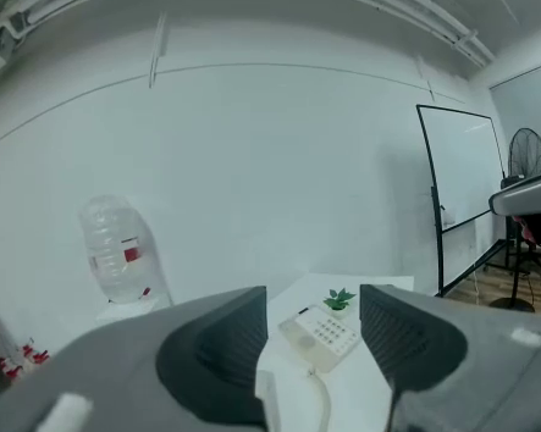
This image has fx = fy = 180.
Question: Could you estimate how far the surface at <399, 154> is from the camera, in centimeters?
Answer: about 114 centimeters

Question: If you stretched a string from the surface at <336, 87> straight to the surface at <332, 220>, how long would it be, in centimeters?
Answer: about 95 centimeters

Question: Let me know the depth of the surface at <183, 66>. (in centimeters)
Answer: about 92 centimeters

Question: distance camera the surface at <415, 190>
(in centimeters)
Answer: about 118 centimeters

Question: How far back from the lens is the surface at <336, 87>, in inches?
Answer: about 41 inches

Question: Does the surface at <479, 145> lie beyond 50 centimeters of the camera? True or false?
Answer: true

